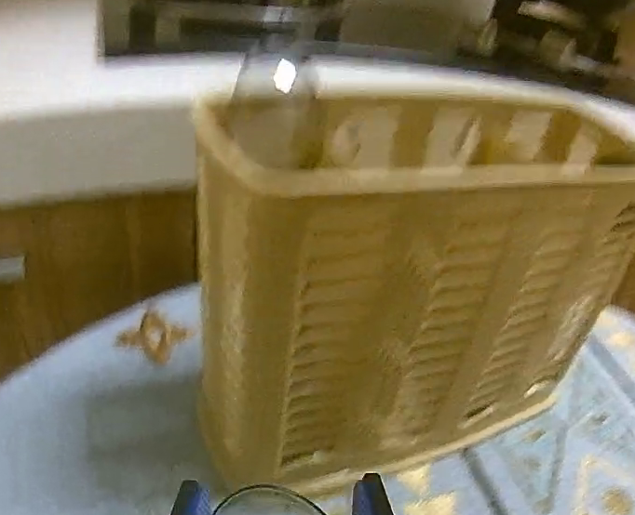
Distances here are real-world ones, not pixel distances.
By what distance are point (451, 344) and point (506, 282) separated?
0.03 meters

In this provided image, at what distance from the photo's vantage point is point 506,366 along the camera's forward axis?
23.0 centimetres

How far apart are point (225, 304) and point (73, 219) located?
0.521 feet

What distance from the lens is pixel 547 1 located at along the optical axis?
0.63m

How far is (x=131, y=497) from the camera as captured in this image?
0.689 feet

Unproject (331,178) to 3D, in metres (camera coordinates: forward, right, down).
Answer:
(0.141, 0.003, -0.020)

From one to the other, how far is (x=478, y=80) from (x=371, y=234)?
31.5 cm

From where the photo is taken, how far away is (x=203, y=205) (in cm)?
18.7

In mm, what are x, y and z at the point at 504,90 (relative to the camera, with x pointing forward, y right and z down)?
(410, 142, -131)

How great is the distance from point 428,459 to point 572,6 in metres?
0.62

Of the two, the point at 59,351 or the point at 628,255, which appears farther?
the point at 59,351

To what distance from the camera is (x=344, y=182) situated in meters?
0.14

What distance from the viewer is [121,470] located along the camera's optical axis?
220 mm

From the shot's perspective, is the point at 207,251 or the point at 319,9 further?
the point at 319,9

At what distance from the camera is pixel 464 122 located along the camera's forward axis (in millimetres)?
232

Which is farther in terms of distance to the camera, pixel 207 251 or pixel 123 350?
pixel 123 350

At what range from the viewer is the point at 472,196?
0.517ft
